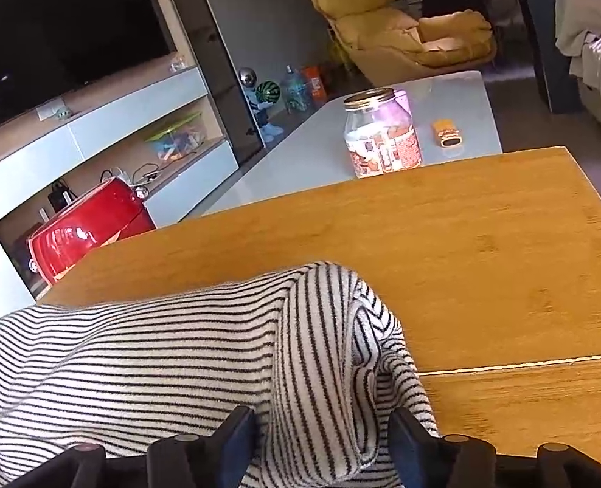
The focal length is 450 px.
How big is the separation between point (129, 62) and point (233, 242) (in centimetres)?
232.2

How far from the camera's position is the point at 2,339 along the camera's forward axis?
0.208m

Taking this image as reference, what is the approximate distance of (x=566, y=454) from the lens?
0.074 meters

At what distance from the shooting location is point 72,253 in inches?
30.58

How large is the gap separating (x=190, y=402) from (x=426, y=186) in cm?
28.9

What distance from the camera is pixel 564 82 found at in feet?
6.277

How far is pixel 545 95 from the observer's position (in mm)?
2105

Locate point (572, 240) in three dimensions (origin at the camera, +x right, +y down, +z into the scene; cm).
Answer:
(16.1, -0.7, 23.6)

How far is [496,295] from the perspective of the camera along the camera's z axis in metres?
0.219

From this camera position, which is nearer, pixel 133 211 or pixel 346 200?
pixel 346 200

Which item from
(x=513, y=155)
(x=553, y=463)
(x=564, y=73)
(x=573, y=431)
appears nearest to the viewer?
(x=553, y=463)

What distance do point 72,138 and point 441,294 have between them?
2003 mm

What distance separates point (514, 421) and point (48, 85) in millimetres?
2254

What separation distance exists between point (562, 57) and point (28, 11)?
2.570 m

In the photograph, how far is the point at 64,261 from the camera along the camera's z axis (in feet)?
2.552

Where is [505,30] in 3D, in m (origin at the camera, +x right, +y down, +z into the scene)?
(1.965, -2.200, 3.823)

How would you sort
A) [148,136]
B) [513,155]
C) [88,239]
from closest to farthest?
[513,155] → [88,239] → [148,136]

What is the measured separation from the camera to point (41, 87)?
5.828 ft

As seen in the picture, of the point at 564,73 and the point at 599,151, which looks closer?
the point at 599,151

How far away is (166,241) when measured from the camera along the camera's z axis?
1.588 ft

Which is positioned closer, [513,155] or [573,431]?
[573,431]

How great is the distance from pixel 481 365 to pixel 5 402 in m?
0.237

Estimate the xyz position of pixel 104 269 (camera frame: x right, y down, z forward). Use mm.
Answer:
(-226, 24, 490)
